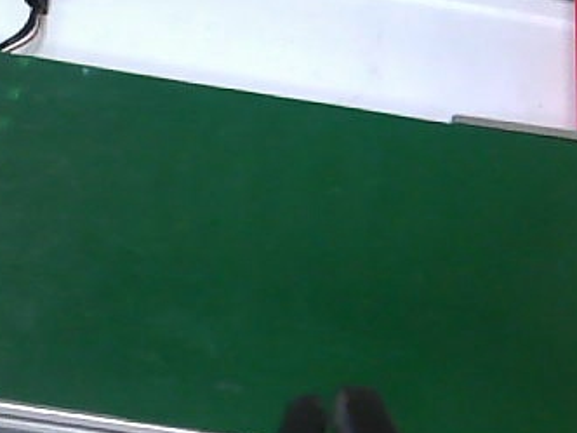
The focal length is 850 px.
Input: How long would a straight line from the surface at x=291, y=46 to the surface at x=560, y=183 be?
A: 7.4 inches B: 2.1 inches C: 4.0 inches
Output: A
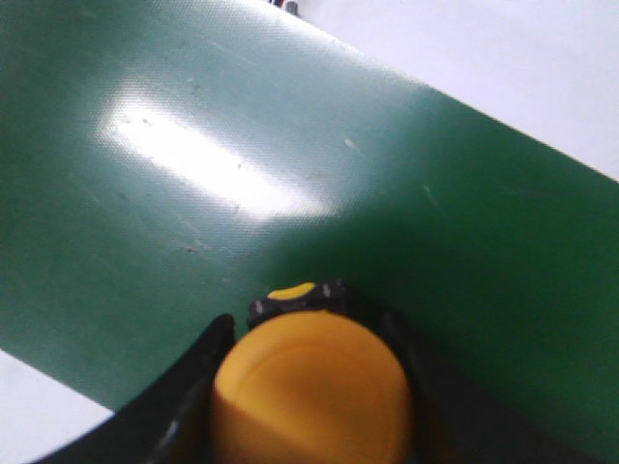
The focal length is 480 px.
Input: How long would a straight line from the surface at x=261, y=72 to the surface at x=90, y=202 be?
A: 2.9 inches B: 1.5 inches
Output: A
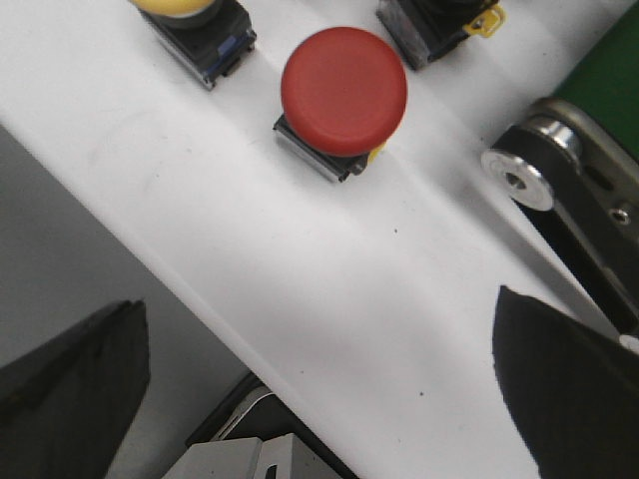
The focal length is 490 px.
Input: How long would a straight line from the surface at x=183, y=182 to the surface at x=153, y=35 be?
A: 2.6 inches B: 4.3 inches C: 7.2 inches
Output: A
